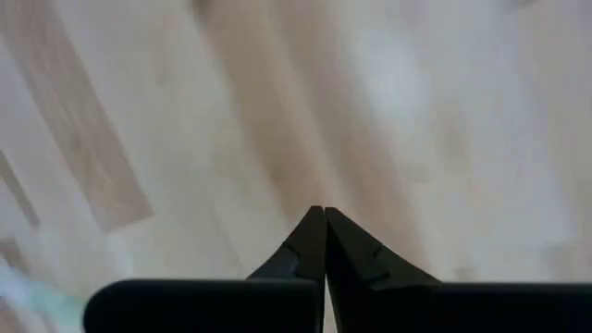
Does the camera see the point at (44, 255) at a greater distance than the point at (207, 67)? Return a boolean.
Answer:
true
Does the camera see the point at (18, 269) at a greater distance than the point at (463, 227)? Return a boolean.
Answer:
true
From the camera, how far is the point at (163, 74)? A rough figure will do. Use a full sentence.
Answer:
The range from the camera to the point at (163, 74) is 20 cm.
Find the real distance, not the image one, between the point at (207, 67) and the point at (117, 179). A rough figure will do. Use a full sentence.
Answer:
A straight line from the point at (207, 67) to the point at (117, 179) would be 10 cm long.
